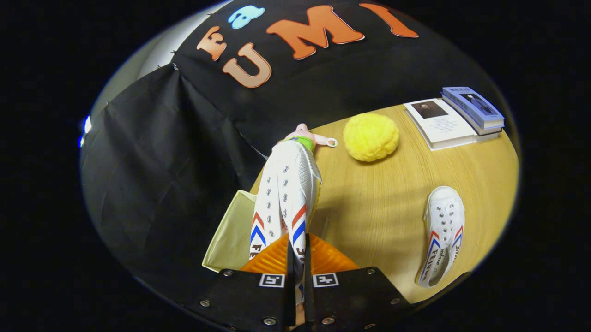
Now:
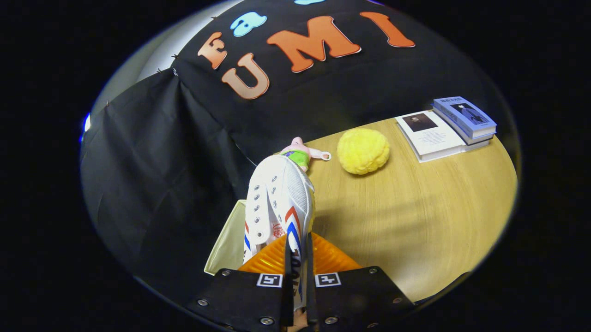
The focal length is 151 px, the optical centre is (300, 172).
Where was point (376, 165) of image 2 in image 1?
[385, 151]
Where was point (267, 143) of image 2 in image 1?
[271, 130]
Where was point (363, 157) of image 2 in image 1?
[371, 142]
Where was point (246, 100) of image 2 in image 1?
[248, 88]
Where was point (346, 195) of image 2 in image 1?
[353, 184]
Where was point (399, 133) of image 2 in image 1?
[408, 120]
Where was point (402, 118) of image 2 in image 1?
[411, 104]
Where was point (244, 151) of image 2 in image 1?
[249, 140]
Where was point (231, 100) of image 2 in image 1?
[233, 89]
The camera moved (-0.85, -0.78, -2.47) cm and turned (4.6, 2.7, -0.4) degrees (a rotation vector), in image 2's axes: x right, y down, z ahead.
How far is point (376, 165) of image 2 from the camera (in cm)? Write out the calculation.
Same point in image 1: (385, 151)
Lens distortion: too large to triangulate
Estimated depth: about 39.1 cm
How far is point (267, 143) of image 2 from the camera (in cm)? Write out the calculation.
Same point in image 1: (271, 130)
Lens distortion: too large to triangulate
Estimated depth: about 103.2 cm
